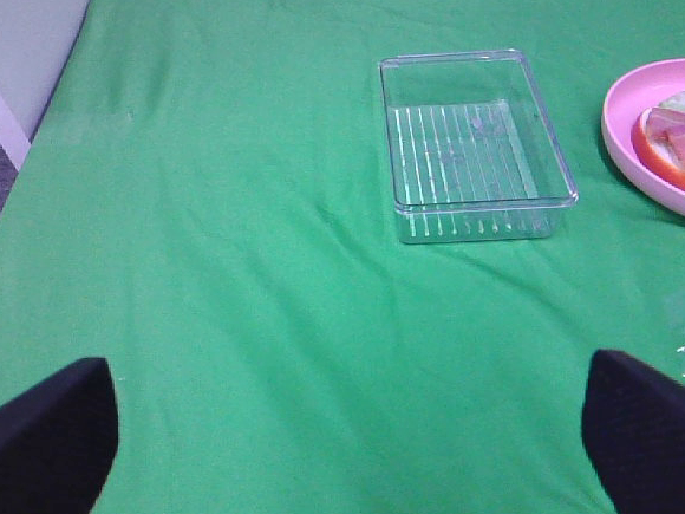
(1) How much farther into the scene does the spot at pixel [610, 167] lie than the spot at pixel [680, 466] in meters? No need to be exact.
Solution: Estimated 0.41 m.
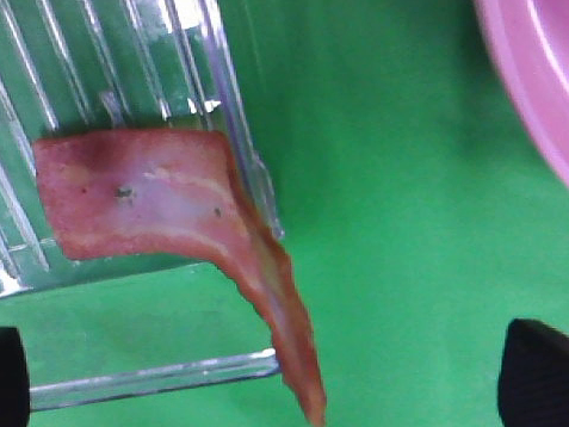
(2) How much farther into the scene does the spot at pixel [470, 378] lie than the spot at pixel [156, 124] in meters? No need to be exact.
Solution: Estimated 0.04 m.
